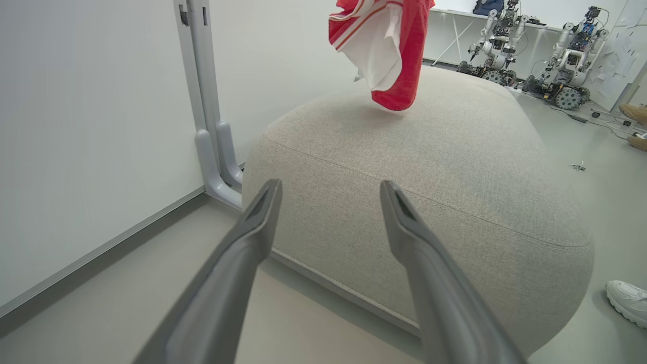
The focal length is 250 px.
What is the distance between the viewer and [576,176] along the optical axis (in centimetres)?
111.7

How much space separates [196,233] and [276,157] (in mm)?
395

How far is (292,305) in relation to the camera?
533 millimetres

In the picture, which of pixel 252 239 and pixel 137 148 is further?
pixel 137 148

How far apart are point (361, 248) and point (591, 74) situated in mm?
3114

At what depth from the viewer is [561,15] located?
2.163 m

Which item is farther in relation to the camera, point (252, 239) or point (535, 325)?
point (535, 325)

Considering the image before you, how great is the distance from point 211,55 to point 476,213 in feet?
2.114

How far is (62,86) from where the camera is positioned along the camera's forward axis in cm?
36.4

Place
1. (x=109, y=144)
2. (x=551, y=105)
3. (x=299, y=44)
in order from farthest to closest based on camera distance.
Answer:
1. (x=551, y=105)
2. (x=299, y=44)
3. (x=109, y=144)

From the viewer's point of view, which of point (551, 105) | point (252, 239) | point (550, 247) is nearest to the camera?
point (252, 239)

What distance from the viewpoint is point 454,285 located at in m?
0.071

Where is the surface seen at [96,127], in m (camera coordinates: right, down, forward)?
(-0.421, -0.117, 0.426)

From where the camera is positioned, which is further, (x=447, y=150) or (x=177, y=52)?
(x=177, y=52)

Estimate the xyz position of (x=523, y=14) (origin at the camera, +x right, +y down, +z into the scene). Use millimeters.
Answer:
(2030, -1810, 2361)

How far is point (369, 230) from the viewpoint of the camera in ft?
1.203

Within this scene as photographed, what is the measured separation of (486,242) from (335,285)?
27.5cm

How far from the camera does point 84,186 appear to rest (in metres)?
0.439

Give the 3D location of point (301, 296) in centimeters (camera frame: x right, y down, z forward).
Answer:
(-5.5, 24.1, 55.5)

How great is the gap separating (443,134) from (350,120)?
0.549 ft

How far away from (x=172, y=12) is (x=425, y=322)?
654mm

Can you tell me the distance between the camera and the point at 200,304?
0.060 metres

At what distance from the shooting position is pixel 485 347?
5.6 centimetres
